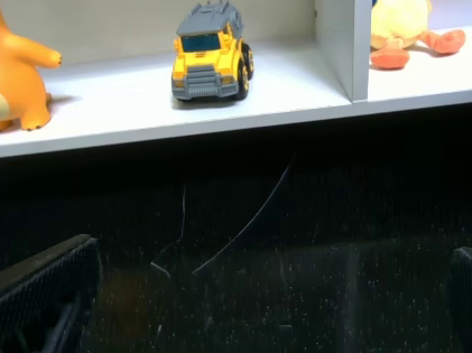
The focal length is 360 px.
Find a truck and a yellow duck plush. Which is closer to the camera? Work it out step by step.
Truck: at (213, 68), depth: about 30.1 cm
Yellow duck plush: at (403, 6), depth: about 33.1 cm
Comparison: 30.1 < 33.1
Closer: truck
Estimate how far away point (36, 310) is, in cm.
7.4
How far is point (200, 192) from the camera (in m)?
0.37
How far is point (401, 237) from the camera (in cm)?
29.2
